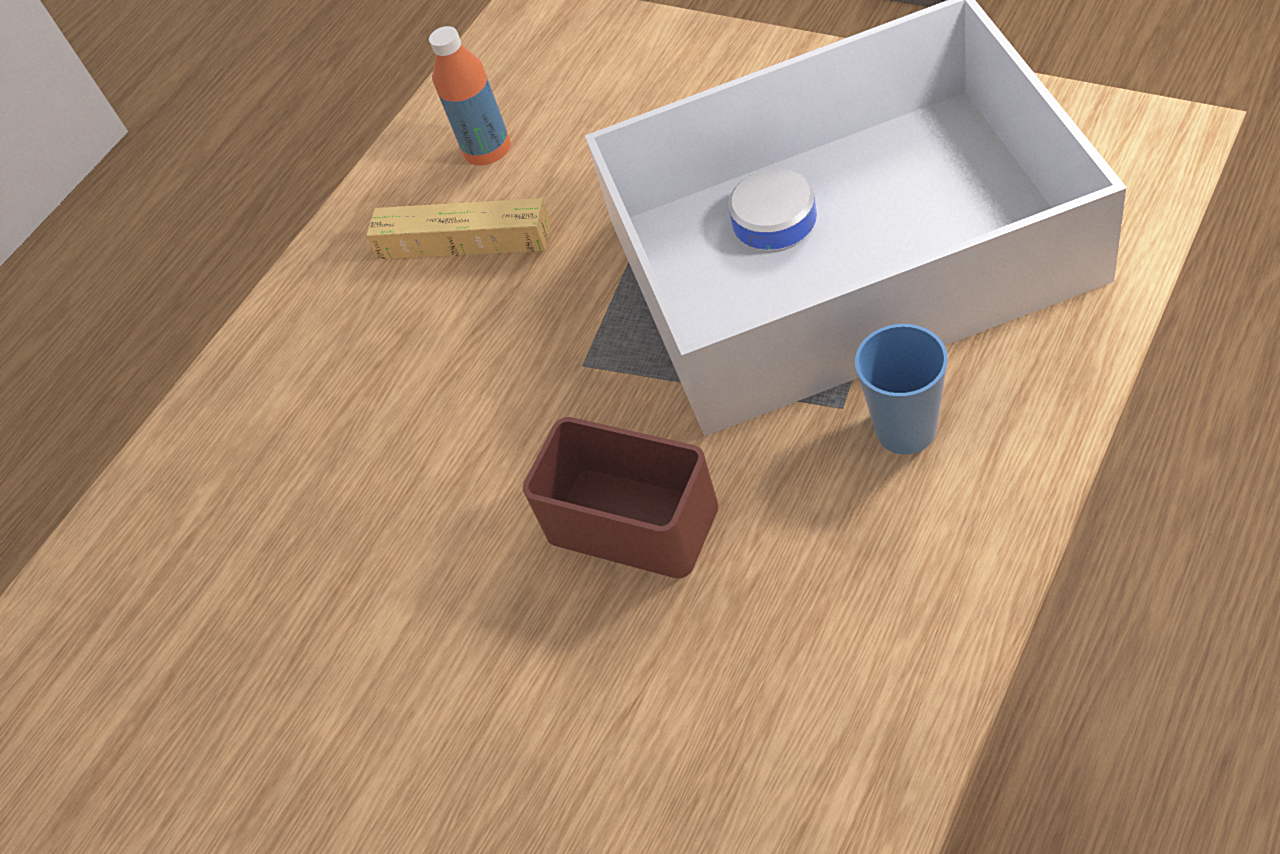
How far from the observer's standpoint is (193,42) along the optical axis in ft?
9.64

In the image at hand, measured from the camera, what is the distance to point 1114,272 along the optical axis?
1.21 m

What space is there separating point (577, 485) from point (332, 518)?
0.23 metres

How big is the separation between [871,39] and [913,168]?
13.4 centimetres

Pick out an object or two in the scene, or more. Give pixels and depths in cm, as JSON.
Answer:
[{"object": "cup", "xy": [903, 371], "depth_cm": 115.4}, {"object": "box", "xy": [459, 229], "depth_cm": 137.9}]

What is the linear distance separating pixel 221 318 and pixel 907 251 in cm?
152.0

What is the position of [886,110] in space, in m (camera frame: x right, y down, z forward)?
(0.254, -0.326, 1.384)

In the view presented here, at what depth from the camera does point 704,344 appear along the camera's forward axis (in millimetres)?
1121

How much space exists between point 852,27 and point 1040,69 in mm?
369

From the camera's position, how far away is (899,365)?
114.9 centimetres

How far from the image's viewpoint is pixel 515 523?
1201mm

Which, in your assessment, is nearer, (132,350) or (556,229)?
(556,229)

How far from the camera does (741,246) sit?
4.381 ft

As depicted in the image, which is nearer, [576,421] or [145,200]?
[576,421]

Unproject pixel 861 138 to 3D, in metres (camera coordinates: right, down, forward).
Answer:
(0.229, -0.299, 1.389)

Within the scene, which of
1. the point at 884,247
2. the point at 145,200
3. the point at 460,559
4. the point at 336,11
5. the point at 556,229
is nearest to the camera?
the point at 460,559

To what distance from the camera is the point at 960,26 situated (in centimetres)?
132.8

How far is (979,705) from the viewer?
1020 mm
